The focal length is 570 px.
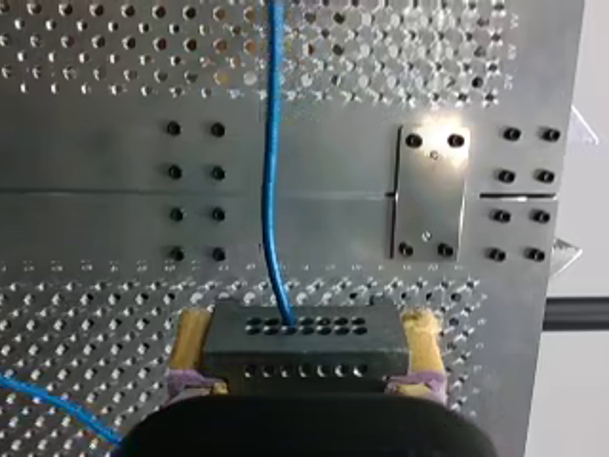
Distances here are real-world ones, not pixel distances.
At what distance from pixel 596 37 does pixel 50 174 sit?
416 millimetres

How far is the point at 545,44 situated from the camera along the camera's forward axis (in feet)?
1.337

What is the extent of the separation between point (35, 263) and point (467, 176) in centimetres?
32.1

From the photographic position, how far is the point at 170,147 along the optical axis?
1.324 ft

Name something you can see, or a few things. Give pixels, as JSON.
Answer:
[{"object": "blue cable", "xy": [271, 143]}, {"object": "black connector", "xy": [309, 347]}]

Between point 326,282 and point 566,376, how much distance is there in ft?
0.809

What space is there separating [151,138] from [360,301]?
196 millimetres

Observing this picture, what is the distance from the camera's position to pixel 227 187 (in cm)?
41.2

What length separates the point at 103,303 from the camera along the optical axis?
425mm

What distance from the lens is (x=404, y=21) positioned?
0.398 meters

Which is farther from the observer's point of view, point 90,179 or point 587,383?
point 587,383

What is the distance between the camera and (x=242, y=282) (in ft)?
1.409

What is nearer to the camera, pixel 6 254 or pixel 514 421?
pixel 6 254

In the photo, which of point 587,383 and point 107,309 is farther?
point 587,383

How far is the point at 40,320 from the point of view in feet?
1.392

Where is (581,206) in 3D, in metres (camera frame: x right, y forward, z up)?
(0.228, 0.475, 0.018)

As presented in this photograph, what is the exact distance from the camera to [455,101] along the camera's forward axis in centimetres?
41.2

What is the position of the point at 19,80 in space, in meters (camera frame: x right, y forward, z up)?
(-0.190, 0.387, 0.099)
